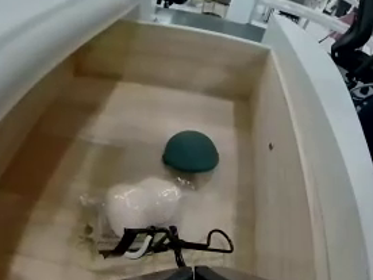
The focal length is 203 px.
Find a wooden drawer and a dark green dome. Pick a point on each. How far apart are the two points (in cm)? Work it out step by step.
Wooden drawer: pixel (291, 169), depth: about 14.2 cm
Dark green dome: pixel (192, 152), depth: about 20.7 cm
Offset across the image: about 7.4 cm
Depth offset = 20.7 - 14.2 = 6.5 cm
Distance = sqrt(offset across the image^2 + depth offset^2) = sqrt(7.4^2 + 6.5^2) = 9.8 cm
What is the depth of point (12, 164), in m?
0.180
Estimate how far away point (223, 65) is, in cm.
23.0
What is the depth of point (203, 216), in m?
0.182
